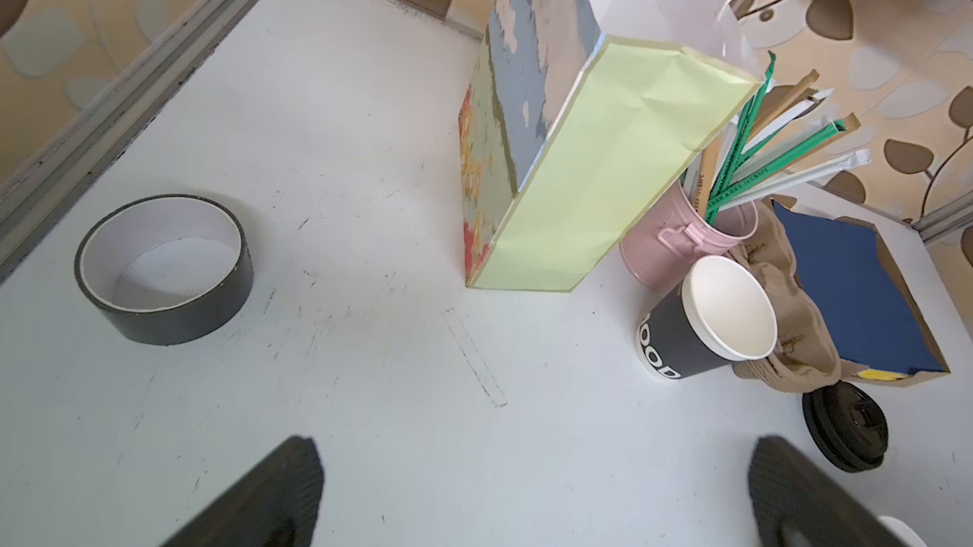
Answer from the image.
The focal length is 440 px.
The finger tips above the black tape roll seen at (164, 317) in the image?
no
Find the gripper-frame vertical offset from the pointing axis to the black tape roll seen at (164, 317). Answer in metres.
0.091m down
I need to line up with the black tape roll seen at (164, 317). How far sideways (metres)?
0.231m left
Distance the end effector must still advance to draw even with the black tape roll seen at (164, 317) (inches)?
6.3in
